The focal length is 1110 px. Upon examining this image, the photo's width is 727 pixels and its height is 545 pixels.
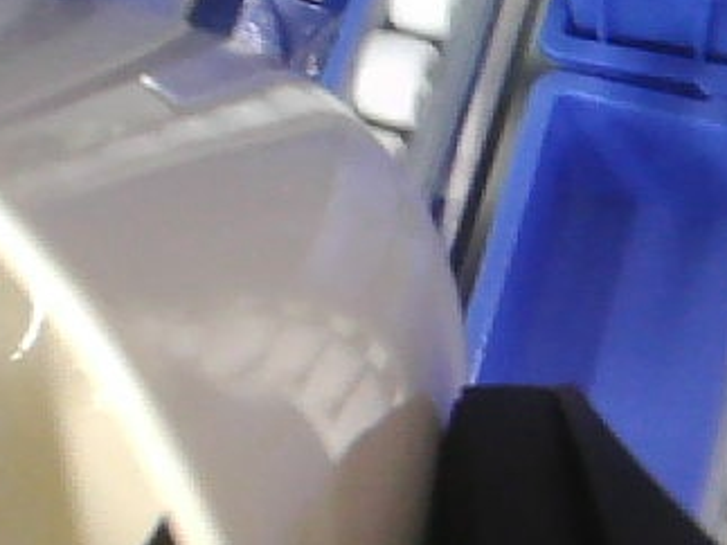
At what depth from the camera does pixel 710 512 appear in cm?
33.2

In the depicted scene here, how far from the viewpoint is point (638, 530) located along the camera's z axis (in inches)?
3.36

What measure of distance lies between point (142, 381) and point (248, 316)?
0.01 metres

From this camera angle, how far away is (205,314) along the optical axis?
0.08 metres

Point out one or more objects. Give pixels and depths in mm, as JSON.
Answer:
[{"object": "bin", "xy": [16, 341], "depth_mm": 161}]

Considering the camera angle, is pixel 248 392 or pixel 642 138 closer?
pixel 248 392

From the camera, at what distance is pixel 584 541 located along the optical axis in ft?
0.29

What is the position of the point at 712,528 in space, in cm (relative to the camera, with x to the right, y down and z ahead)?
(10.0, 7.3, 32.7)

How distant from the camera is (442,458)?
4.18 inches

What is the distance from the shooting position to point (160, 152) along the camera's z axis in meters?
0.09

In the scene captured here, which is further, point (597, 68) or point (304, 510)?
point (597, 68)

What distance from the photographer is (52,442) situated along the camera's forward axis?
0.16 meters

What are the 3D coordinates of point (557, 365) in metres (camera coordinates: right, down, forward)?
(0.148, 0.071, 0.859)

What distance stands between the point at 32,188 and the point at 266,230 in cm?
2.5

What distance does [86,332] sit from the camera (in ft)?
0.23

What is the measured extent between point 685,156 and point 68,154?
2.527ft

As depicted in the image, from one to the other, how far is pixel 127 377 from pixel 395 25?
12.84 inches

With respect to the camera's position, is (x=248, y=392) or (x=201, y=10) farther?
(x=201, y=10)
